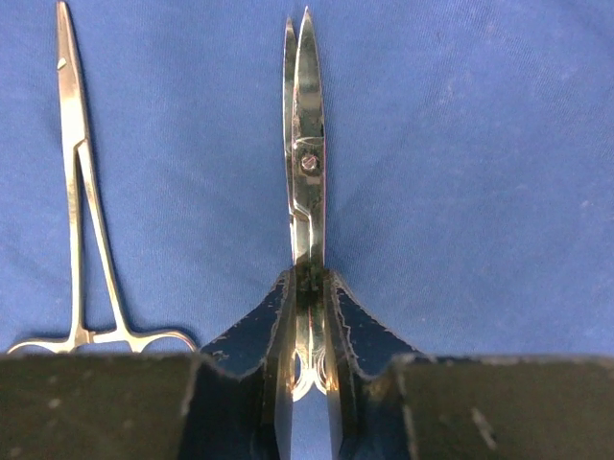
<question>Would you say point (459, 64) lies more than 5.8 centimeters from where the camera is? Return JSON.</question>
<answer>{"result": true}</answer>
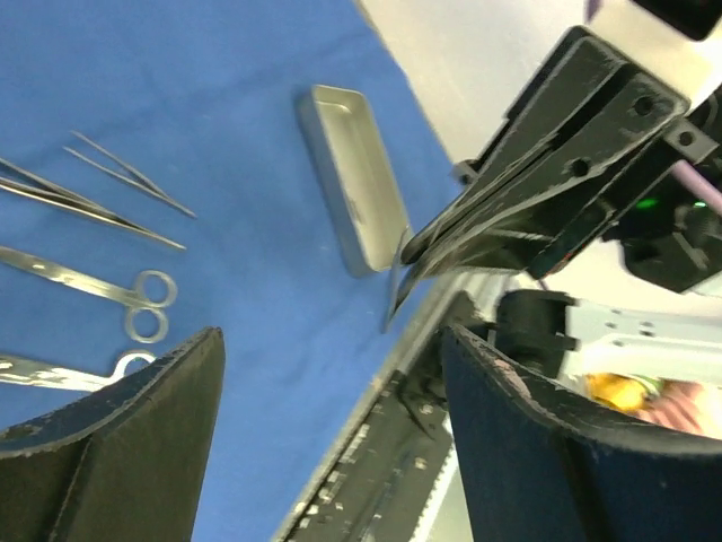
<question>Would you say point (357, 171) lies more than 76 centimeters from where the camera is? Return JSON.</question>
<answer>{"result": false}</answer>
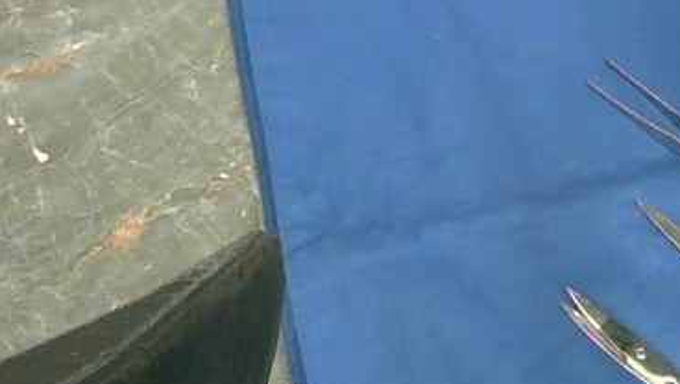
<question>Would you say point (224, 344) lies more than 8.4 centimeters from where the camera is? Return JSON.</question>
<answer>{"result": true}</answer>
